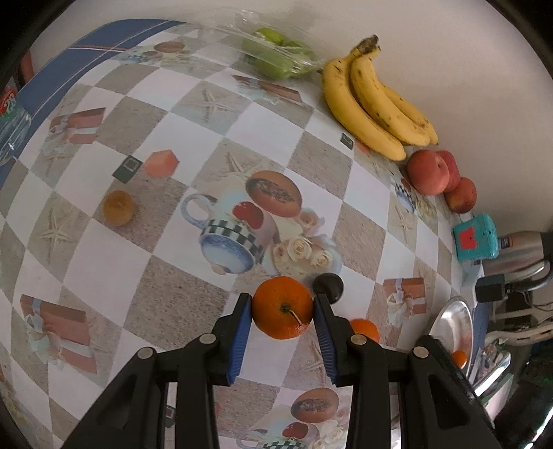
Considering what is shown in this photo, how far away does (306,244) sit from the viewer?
0.608ft

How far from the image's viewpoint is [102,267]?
0.389 ft

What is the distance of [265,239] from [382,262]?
13.3 centimetres

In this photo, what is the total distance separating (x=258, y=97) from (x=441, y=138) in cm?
36.5

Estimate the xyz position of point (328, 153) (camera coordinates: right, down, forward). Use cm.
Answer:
(5.4, -10.0, 21.8)

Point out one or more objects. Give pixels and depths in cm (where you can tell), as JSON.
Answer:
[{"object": "kiwi", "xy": [118, 208], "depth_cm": 11.6}, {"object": "orange", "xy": [282, 307], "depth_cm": 10.5}, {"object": "thermos", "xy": [518, 252]}, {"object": "dark avocado", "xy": [328, 287], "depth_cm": 16.4}]

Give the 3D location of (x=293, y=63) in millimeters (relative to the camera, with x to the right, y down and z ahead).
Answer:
(16, -218, 188)

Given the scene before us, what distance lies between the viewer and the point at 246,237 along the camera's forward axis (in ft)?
0.55

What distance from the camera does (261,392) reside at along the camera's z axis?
5.56 inches

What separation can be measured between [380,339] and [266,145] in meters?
0.23

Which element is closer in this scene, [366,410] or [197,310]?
[366,410]

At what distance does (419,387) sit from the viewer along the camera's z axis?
0.04 meters

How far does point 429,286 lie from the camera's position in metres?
0.24

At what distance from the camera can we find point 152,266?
13.5cm

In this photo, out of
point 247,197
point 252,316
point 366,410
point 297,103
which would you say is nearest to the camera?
point 366,410

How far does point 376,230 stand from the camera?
0.720 feet

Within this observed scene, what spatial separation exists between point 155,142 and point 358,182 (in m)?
0.22

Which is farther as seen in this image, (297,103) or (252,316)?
(297,103)
